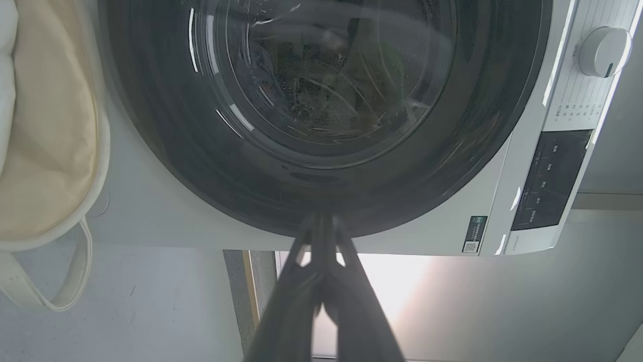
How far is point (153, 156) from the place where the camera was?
492 mm

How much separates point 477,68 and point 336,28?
180mm

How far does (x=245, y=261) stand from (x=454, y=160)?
4.271 feet

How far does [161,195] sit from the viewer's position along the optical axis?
1.724 ft

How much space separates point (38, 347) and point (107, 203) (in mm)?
293

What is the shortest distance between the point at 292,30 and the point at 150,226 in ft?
1.300

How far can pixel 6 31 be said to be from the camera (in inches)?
14.80

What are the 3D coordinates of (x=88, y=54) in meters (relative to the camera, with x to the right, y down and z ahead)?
(-0.284, -0.155, 0.400)

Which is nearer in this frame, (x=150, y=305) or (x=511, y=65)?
(x=511, y=65)

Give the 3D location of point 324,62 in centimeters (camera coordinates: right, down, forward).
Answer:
(0.4, -15.4, 42.9)

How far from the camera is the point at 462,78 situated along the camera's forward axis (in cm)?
39.9

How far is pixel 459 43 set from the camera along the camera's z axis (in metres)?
0.385

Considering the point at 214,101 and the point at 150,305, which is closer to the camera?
the point at 214,101

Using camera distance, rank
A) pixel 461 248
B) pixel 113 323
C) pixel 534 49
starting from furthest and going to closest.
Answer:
pixel 113 323, pixel 461 248, pixel 534 49

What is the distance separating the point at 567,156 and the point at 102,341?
0.968 metres

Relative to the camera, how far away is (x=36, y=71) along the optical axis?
0.398 m

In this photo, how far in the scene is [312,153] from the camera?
469 millimetres

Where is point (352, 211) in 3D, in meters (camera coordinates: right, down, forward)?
(0.043, 0.044, 0.453)

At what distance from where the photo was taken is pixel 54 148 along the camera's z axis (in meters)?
0.396

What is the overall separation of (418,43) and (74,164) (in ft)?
1.433

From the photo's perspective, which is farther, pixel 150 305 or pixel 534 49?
pixel 150 305

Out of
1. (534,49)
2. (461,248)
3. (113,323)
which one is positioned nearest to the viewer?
(534,49)

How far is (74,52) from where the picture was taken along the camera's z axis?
393 millimetres
